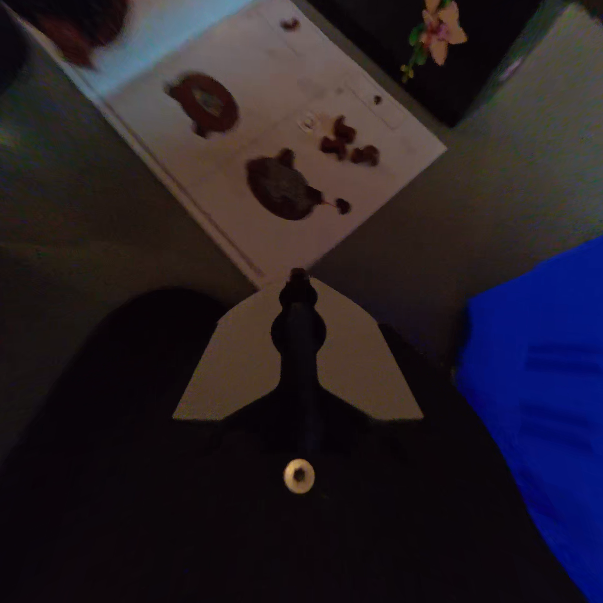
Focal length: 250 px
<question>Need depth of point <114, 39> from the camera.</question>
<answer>~5.4 inches</answer>
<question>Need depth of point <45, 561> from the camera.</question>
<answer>~4.7 inches</answer>
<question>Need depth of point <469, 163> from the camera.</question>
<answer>~7.4 inches</answer>
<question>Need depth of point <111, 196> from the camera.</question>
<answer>~6.8 inches</answer>
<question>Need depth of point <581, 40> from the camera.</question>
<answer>~8.4 inches</answer>
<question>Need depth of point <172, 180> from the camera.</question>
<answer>~7.0 inches</answer>
